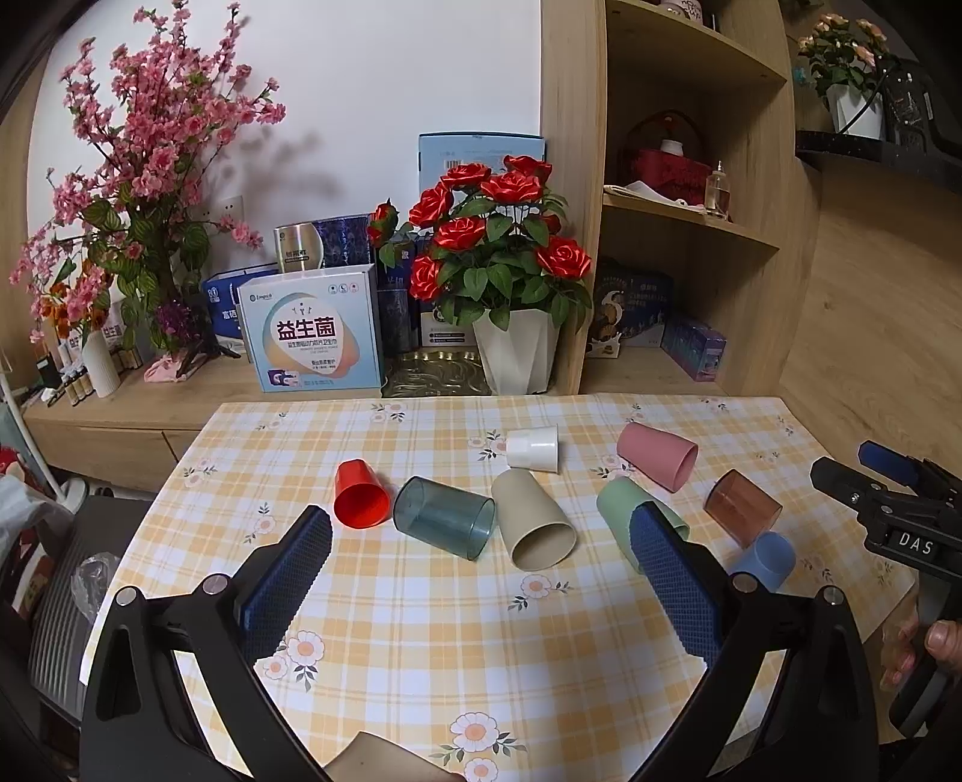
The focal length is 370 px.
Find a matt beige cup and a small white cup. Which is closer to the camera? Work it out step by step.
Matt beige cup: pixel (533, 519), depth ≈ 34.0 cm
Small white cup: pixel (533, 449), depth ≈ 46.2 cm
Depths: 34.0 < 46.2
Answer: matt beige cup
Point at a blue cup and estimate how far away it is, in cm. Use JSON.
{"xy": [764, 561], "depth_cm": 23.2}
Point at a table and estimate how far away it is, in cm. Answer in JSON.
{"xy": [421, 632], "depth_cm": 29.6}
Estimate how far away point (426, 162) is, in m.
0.665
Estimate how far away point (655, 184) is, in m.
0.628
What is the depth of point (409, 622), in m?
0.305
